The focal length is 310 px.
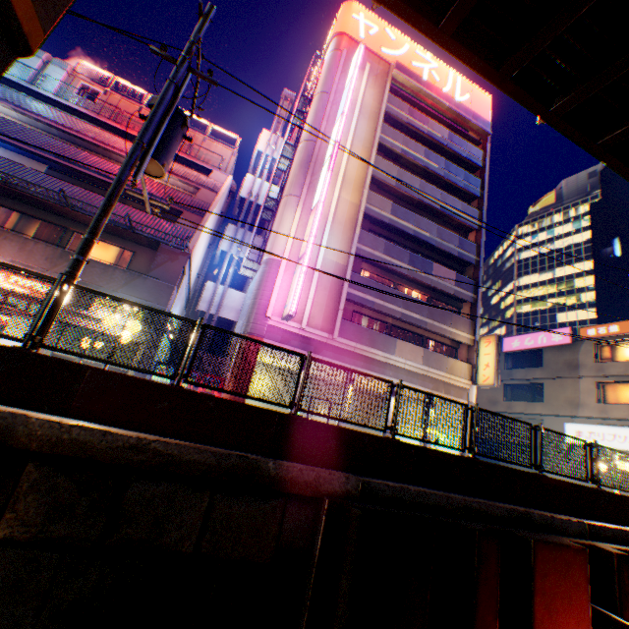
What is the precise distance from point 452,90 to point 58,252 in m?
31.9

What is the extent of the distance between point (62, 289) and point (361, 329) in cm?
1510

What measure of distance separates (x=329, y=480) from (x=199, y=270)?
20253 millimetres

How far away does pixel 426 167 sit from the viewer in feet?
78.7

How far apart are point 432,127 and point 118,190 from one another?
26.7m

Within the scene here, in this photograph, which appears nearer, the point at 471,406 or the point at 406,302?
the point at 471,406

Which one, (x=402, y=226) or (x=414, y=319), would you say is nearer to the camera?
(x=414, y=319)

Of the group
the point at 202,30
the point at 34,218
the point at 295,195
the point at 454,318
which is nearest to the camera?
the point at 202,30

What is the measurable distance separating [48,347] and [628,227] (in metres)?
71.5

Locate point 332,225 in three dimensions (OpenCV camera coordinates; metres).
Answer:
(1.14, -5.59, 19.77)

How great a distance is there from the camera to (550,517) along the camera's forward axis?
6891 mm

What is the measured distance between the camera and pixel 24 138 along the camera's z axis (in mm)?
15852

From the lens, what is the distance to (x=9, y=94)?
18.2 metres

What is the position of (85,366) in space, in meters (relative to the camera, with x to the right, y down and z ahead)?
(-3.43, 0.77, 4.71)

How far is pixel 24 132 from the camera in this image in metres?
16.2

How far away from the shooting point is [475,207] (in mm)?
26266

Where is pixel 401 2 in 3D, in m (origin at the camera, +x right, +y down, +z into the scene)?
(1.80, -6.46, 6.51)

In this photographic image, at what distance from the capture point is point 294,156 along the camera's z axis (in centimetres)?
2156

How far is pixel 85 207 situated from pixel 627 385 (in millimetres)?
34398

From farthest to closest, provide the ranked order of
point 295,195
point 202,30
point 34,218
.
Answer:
1. point 295,195
2. point 34,218
3. point 202,30

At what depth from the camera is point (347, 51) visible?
23875mm

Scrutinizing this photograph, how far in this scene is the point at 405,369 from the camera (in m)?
19.4

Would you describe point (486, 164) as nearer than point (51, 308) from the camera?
No
